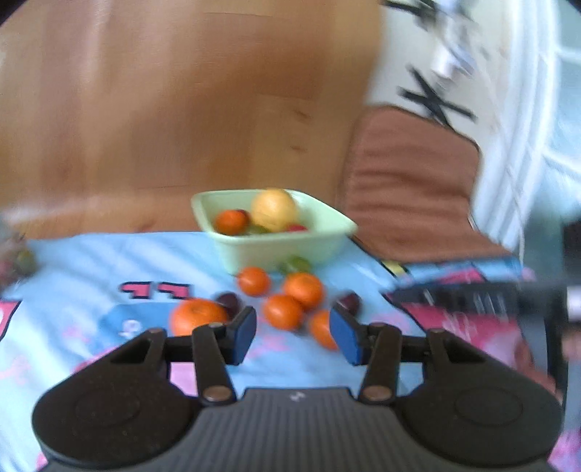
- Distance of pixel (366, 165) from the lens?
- 42.4cm.
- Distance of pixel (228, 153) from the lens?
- 36.6cm.
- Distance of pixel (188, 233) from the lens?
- 34.8cm.
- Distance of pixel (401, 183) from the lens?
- 45.6cm.
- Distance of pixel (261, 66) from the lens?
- 29.8cm.
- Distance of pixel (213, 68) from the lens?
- 28.3cm.
